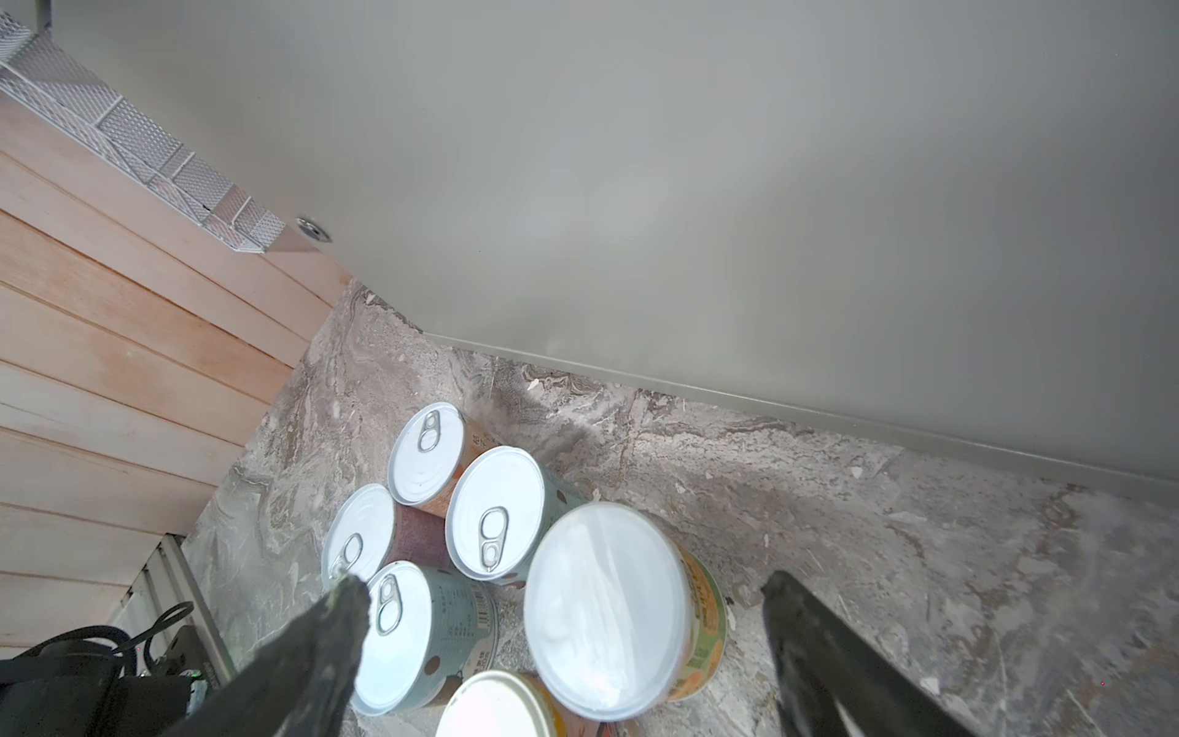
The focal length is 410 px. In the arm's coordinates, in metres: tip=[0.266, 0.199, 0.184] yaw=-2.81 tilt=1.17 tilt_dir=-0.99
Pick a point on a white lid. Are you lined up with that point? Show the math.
White lid: at (608, 631)
Where the gripper would land if it went straight down: (673, 628)
Offset right in the image ≈ -0.026 m
Offset up in the image ≈ 0.001 m
Image right, in the arm's axes = (cos(yaw), sin(yaw)) = (cos(-2.81), sin(-2.81)) = (-0.946, -0.326)
Image up, in the arm's axes = (-sin(yaw), cos(yaw)) = (0.326, -0.946)
Move = offset right × image right + offset up × image up = -0.026 × (-0.946, -0.326) + 0.001 × (0.326, -0.946) = (0.025, 0.008) m
New position = tip + move = (0.266, 0.199) + (0.025, 0.008) = (0.291, 0.207) m
Distance to move = √(0.025² + 0.008²) = 0.026 m
Lined up (within 0.02 m)? 0.026 ≥ 0.02, so no
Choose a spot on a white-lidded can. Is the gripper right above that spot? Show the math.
White-lidded can: at (509, 500)
Where the gripper would land if it went straight down: (673, 628)
Offset right in the image ≈ -0.098 m
Offset up in the image ≈ 0.070 m
Image right, in the arm's axes = (cos(yaw), sin(yaw)) = (cos(-2.81), sin(-2.81)) = (-0.946, -0.326)
Image up, in the arm's axes = (-sin(yaw), cos(yaw)) = (0.326, -0.946)
Move = offset right × image right + offset up × image up = -0.098 × (-0.946, -0.326) + 0.070 × (0.326, -0.946) = (0.116, -0.034) m
New position = tip + move = (0.266, 0.199) + (0.116, -0.034) = (0.382, 0.165) m
Distance to move = √(0.116² + (-0.034)²) = 0.121 m
Lined up (within 0.02 m)? 0.121 ≥ 0.02, so no
